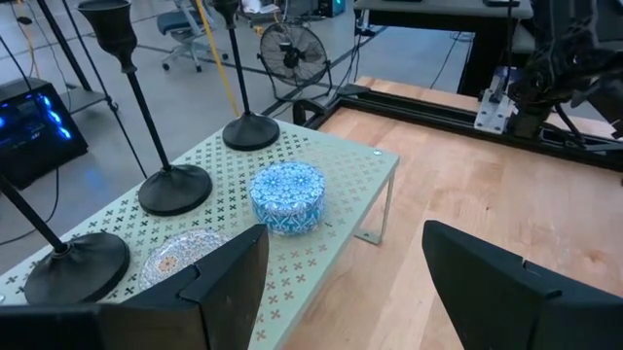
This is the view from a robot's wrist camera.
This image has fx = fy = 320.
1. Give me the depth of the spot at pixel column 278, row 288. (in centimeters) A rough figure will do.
23
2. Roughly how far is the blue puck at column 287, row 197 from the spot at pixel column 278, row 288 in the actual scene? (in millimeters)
67
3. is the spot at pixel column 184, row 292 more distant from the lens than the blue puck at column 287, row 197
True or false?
false
